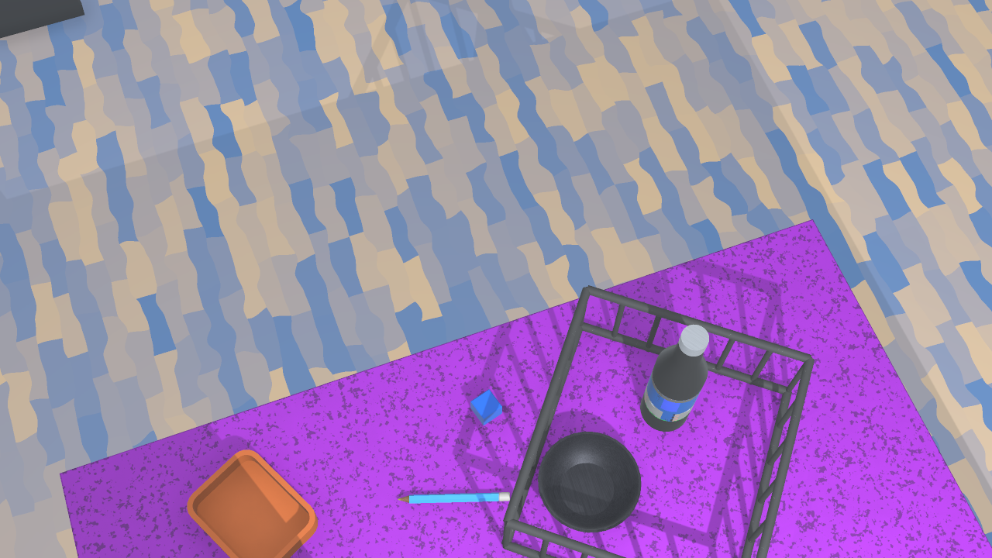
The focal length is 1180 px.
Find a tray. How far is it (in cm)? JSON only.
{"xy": [252, 510], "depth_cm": 140.3}
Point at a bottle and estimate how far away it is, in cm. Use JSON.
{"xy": [676, 380], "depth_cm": 131.7}
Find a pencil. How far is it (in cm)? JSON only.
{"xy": [456, 497], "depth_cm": 140.6}
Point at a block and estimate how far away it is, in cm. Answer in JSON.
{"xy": [486, 407], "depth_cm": 143.6}
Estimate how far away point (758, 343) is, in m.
1.375
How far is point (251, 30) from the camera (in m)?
2.580
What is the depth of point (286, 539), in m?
1.389
